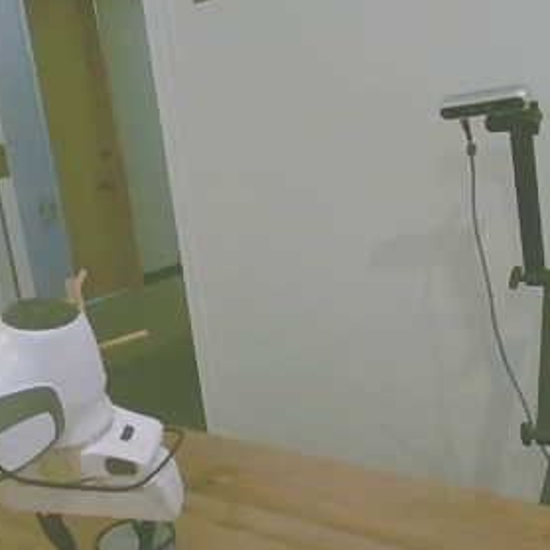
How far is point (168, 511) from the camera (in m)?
0.80
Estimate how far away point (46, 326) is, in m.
0.68
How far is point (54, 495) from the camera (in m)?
0.81
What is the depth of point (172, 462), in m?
0.80
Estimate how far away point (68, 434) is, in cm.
72.7
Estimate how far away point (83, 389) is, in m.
0.71
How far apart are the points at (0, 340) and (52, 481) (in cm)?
20.0
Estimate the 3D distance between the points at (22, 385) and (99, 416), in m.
0.10
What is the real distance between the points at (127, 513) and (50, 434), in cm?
16.8
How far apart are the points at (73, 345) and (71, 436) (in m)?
0.10
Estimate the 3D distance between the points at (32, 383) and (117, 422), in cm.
12.7
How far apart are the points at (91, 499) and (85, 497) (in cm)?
0.7
